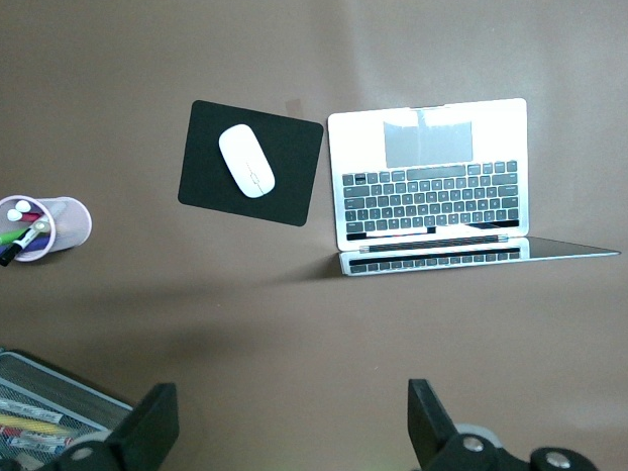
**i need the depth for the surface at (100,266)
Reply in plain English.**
Seen from the camera, the surface at (100,266) lies at a depth of 64.0 centimetres.

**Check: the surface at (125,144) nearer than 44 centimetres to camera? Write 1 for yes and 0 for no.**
0

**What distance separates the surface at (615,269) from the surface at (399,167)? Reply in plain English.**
The direct distance between the surface at (615,269) and the surface at (399,167) works out to 39.1 centimetres.

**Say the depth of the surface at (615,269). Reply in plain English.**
The distance from the camera to the surface at (615,269) is 62.0 centimetres.

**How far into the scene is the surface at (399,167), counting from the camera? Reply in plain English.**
In camera coordinates, the surface at (399,167) has a depth of 60.4 centimetres.

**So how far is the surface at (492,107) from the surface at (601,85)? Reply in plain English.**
The surface at (492,107) and the surface at (601,85) sit about 17.0 centimetres from each other.

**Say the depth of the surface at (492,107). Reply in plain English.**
The scene depth at the surface at (492,107) is 59.3 centimetres.

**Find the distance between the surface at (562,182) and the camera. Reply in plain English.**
From where the picture was taken, the surface at (562,182) is about 60.7 centimetres away.

